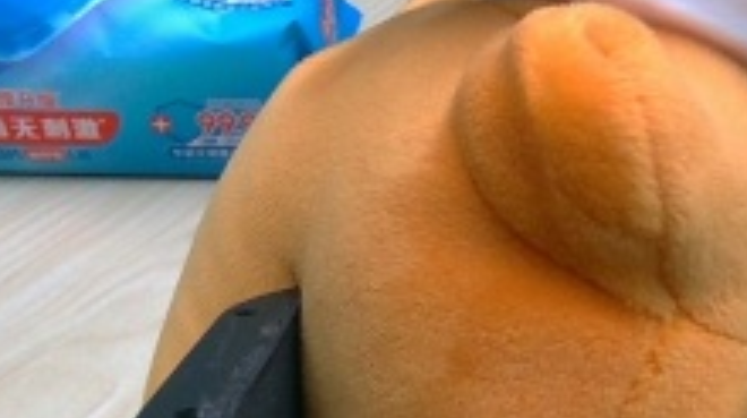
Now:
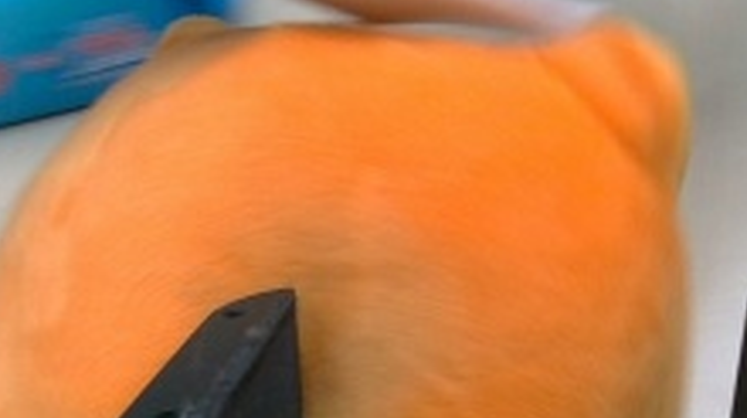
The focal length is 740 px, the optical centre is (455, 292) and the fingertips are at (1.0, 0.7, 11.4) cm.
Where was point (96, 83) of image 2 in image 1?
[201, 156]
